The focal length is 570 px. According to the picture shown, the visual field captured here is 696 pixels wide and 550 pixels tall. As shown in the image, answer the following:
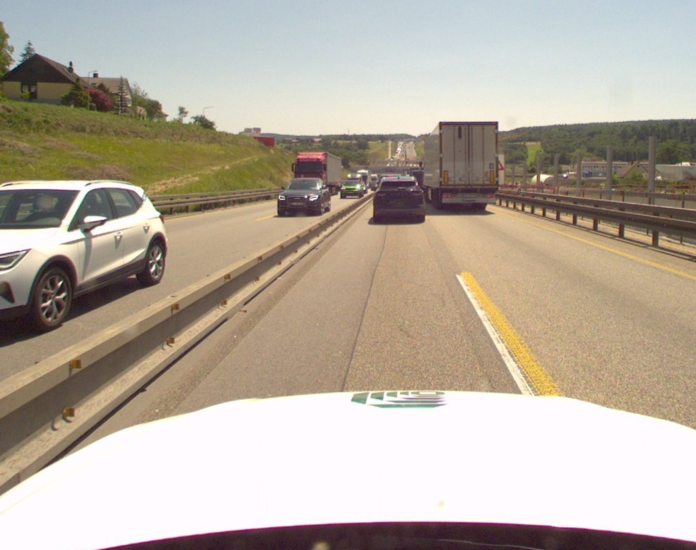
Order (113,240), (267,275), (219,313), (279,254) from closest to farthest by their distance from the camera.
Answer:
1. (219,313)
2. (113,240)
3. (267,275)
4. (279,254)

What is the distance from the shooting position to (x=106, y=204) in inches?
298

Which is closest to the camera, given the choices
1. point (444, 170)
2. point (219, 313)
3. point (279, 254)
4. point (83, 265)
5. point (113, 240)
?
point (219, 313)

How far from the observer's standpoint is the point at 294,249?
10884 millimetres

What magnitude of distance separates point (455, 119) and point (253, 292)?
18500mm

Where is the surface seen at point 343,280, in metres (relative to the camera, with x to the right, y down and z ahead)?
(-0.02, 0.05, 8.80)

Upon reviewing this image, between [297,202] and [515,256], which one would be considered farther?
[297,202]

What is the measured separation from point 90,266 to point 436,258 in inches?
234

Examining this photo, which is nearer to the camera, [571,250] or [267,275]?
[267,275]

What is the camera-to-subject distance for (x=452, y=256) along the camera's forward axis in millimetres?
10956

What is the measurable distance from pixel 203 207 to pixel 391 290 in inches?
972

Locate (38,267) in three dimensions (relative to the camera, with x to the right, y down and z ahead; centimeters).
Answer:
(-319, -12, 633)

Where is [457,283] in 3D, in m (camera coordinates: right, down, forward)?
(1.57, 0.11, 8.04)

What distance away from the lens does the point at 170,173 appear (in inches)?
2154

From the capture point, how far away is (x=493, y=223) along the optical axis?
60.2 feet

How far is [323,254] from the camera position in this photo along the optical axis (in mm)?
11768

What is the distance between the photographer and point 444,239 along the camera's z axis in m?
14.2

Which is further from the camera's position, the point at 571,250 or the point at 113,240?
the point at 571,250

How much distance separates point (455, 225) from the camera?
17.8 metres

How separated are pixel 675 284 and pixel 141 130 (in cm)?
8147

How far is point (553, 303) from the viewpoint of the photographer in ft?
22.2

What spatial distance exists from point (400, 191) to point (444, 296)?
11.7 m

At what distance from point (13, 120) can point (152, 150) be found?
15.7 metres
